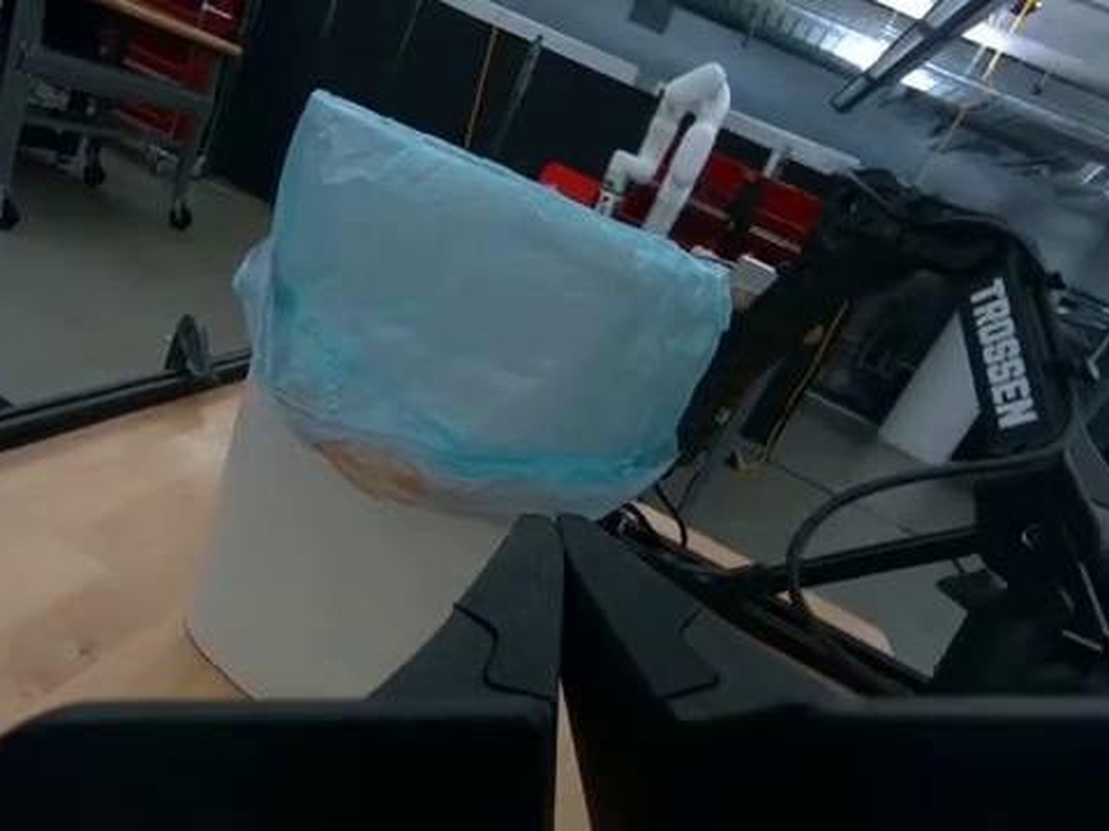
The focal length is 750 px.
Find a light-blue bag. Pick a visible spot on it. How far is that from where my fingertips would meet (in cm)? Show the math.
Where the fingertips would meet: at (564, 552), depth ≈ 11.0 cm
Light-blue bag: at (486, 331), depth ≈ 27.9 cm
Ahead = object depth - fingertip depth = 27.9 - 11.0 = 16.9 cm
Right of the fingertips ≈ -1.3 cm
Down from the fingertips ≈ -5.3 cm
Distance = √(ahead² + right² + down²) = √(16.9² + (-1.3)² + (-5.3)²) = 17.8 cm
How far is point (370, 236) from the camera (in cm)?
27.8
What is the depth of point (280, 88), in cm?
458.0
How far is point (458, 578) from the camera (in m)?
0.336
